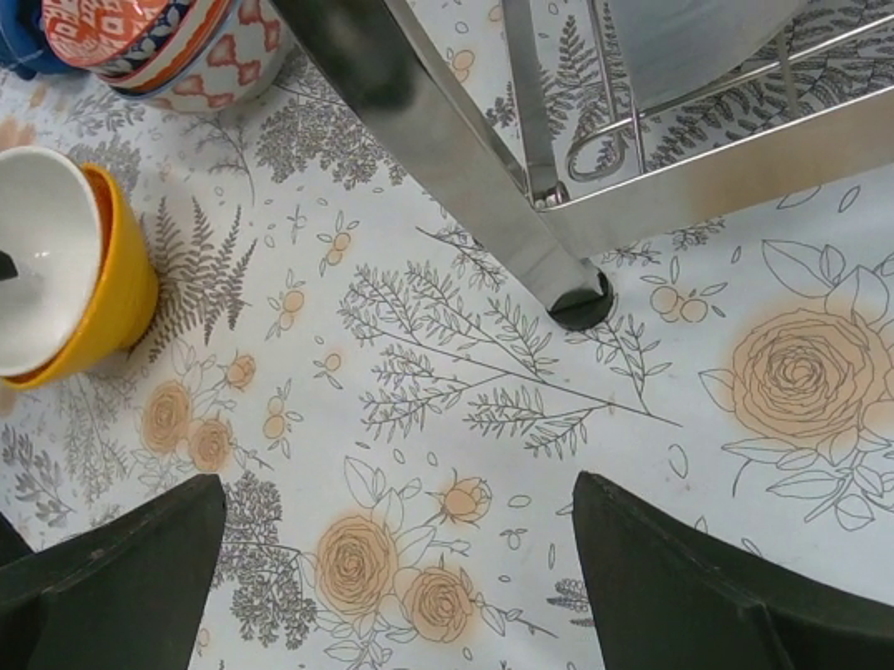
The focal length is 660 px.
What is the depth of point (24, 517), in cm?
40.0
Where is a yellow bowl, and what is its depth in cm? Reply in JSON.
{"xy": [120, 311], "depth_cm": 32.7}
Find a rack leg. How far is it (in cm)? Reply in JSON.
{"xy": [371, 45], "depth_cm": 12.0}
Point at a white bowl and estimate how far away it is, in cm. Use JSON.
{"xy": [27, 203], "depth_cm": 35.3}
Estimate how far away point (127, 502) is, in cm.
34.9
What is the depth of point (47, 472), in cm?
39.7
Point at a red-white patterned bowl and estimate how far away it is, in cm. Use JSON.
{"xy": [245, 57], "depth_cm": 31.0}
